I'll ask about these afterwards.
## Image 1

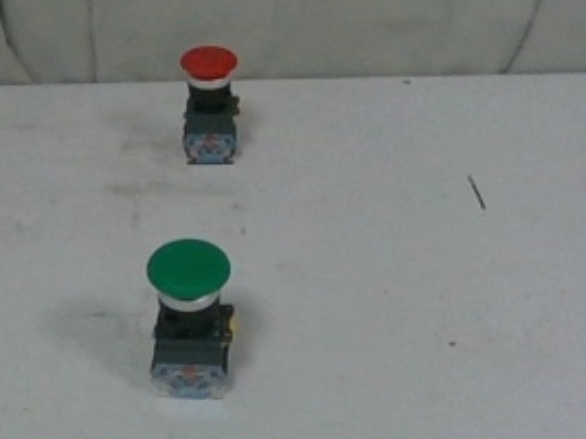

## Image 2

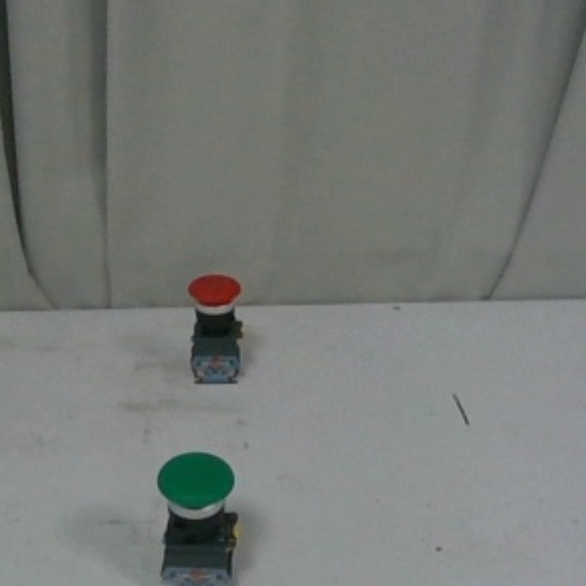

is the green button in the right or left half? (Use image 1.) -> Left.
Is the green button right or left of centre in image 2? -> Left.
